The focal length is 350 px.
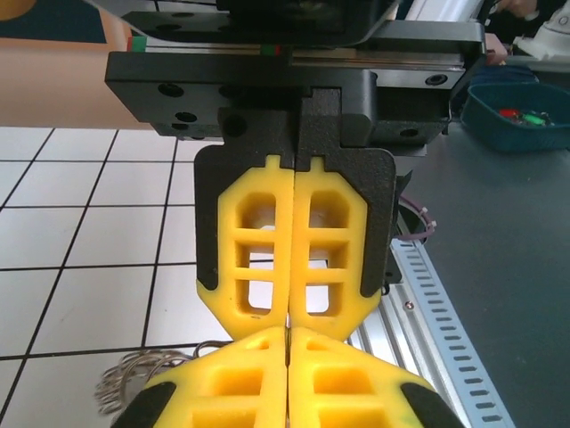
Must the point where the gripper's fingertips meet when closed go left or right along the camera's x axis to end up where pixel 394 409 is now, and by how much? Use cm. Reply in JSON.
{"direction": "right", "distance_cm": 1.7}

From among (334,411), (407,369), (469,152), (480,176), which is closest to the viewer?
(334,411)

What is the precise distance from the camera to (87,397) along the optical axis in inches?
11.58

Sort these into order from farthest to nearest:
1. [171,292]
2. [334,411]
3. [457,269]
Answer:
1. [457,269]
2. [171,292]
3. [334,411]

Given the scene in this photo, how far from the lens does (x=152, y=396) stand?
60mm

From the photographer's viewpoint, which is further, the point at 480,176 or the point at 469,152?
the point at 469,152

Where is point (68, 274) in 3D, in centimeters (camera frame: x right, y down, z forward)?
(-23.3, 6.3, 37.9)

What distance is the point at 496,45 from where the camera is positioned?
76.4cm

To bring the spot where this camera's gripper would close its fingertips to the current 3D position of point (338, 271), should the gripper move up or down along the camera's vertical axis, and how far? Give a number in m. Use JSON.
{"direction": "up", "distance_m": 0.019}

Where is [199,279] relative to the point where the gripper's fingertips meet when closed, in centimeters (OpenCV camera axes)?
(-2.4, -1.7, 0.1)

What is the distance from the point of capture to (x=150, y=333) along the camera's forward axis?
0.34 metres

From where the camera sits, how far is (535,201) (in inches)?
21.95

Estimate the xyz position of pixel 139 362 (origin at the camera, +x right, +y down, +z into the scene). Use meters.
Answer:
(-0.131, 0.133, 0.318)

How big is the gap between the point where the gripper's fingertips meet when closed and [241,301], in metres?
0.02

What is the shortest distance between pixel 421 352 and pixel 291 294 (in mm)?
314

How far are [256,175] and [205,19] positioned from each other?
4.1 centimetres

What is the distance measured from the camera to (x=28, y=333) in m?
0.33

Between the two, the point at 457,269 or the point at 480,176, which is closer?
the point at 457,269

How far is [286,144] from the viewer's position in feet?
0.30

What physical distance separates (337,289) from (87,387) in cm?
30.1

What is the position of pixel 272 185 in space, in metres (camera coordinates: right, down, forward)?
(-0.003, -0.008, 0.092)

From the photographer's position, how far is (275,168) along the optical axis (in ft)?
0.30

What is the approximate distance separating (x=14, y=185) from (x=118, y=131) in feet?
0.58

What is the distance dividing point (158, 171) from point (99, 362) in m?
0.28

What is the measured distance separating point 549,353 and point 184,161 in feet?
1.70

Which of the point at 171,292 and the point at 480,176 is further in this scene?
the point at 480,176

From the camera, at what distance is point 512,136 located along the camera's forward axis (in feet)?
2.03
